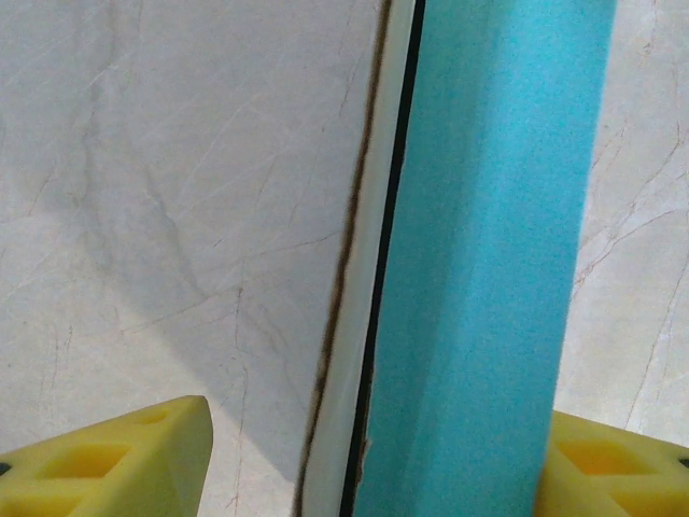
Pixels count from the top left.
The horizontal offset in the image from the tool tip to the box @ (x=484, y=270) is 2 cm right.
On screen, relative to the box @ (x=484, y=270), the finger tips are lower.
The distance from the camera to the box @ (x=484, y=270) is 5 cm.
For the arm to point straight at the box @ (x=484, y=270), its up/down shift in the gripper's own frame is 5 cm up.
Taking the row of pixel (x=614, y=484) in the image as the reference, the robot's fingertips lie above it.
